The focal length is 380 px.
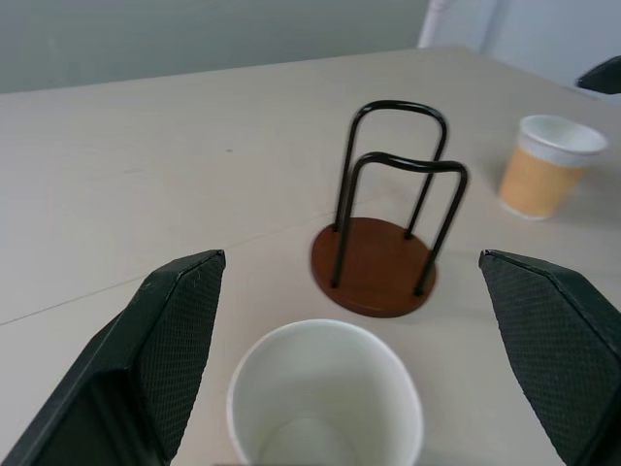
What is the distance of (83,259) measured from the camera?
30.6 cm

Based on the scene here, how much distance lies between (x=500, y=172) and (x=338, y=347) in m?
0.359

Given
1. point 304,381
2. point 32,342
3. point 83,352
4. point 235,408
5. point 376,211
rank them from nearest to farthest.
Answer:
point 83,352 < point 235,408 < point 304,381 < point 32,342 < point 376,211

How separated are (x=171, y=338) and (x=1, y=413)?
22.6 cm

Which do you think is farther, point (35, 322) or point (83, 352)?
point (35, 322)

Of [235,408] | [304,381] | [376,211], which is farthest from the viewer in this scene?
[376,211]

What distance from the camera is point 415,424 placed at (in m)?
0.149

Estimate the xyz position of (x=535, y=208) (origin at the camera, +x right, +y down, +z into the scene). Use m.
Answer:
(0.221, -0.026, 0.374)

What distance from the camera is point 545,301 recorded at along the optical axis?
0.075 meters

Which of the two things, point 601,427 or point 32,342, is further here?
point 32,342

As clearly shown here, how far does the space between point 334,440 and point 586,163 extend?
1.042ft

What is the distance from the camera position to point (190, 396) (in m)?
0.079

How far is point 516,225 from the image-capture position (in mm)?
375

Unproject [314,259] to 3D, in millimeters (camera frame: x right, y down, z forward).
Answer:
(3, 20, 310)

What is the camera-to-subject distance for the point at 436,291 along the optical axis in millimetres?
303

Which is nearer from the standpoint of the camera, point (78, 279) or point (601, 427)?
point (601, 427)

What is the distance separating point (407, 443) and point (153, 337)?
12.6 centimetres

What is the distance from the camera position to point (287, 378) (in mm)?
186

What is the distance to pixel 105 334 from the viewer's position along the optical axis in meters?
0.064

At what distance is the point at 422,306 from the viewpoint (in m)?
0.291

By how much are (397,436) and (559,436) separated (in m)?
0.104

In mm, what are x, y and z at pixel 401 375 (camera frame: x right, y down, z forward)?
(38, 60, 162)

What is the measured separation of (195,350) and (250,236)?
25.8 centimetres
